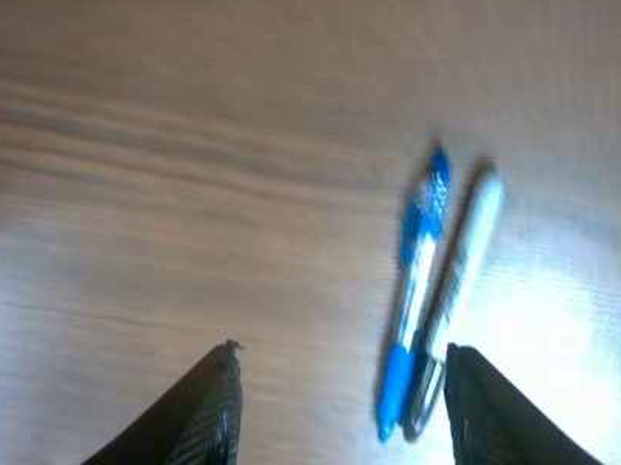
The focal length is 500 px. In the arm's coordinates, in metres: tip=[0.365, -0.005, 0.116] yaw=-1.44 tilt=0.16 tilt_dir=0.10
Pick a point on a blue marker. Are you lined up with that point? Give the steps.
Blue marker: at (429, 200)
Where the gripper would land: (347, 190)
Gap right in the picture ≈ 0.036 m
Gap up in the picture ≈ -0.004 m
Picture right, in the arm's axes = (cos(yaw), sin(yaw)) = (cos(-1.44), sin(-1.44)) = (0.130, -0.991)
Picture up, in the arm's axes = (-sin(yaw), cos(yaw)) = (0.991, 0.130)
Move = gap right * picture right + gap up * picture up = 0.036 * (0.130, -0.991) + (-0.004) * (0.991, 0.130) = (0.001, -0.036) m
Target = tip + move = (0.365, -0.005) + (0.001, -0.036) = (0.366, -0.041) m
Distance to move = sqrt(0.001^2 + (-0.036)^2) = 0.036 m
Lined up (within 0.02 m)? 0.036 >= 0.02, so no
